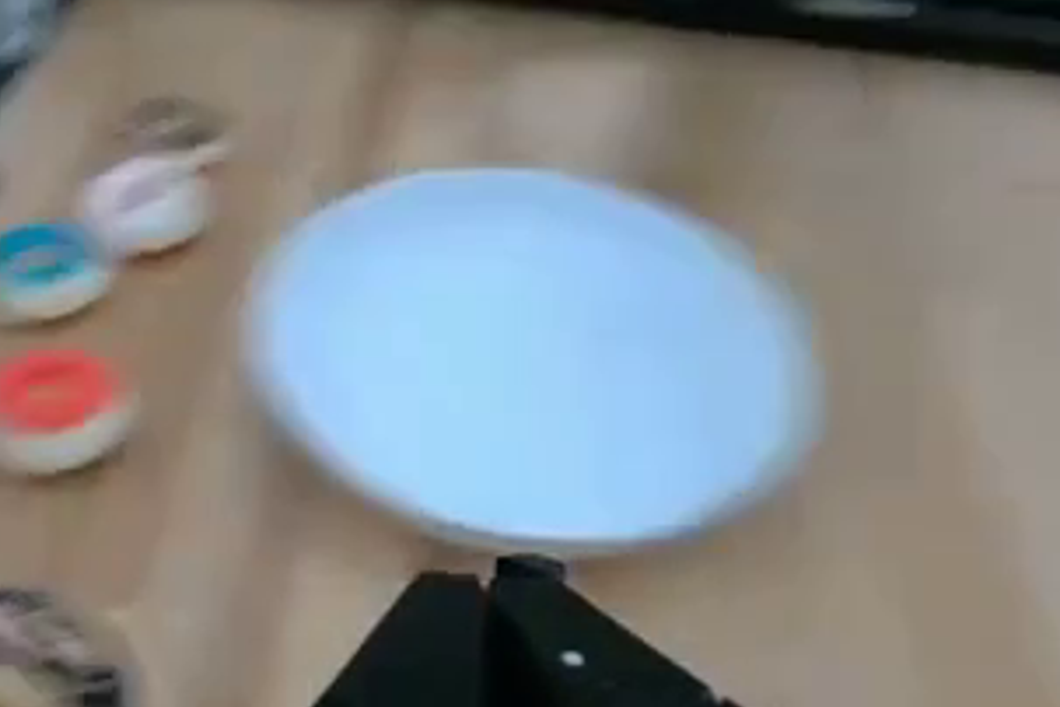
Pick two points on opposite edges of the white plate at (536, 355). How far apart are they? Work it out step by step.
Physical size ≈ 19.3 cm
Edge pixels: (253, 362), (813, 362)
Apparent size = 813 − 253 = 560 px
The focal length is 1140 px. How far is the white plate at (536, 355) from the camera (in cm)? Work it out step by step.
Distance = focal length × physical size ÷ apparent size = 1140 × 19.3 ÷ 560 = 39.3 cm
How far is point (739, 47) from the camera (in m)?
0.599
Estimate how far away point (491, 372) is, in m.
0.403
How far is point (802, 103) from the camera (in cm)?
56.2
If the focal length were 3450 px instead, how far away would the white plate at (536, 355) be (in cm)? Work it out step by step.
Distance = focal length × physical size ÷ apparent size = 3450 × 19.3 ÷ 560 = 118.9 cm
